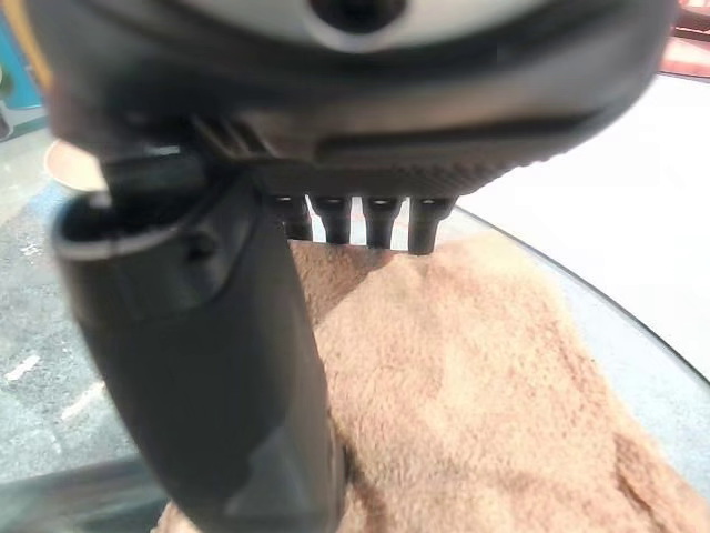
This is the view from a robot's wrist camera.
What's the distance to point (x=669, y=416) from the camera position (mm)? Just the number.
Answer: 159
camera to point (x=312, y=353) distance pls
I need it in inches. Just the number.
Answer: 3.0
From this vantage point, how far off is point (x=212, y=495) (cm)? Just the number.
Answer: 6.3
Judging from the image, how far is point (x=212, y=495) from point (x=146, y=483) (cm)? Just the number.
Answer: 8.7
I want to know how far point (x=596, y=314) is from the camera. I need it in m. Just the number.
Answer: 0.204
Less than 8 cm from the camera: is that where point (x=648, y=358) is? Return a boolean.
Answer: false
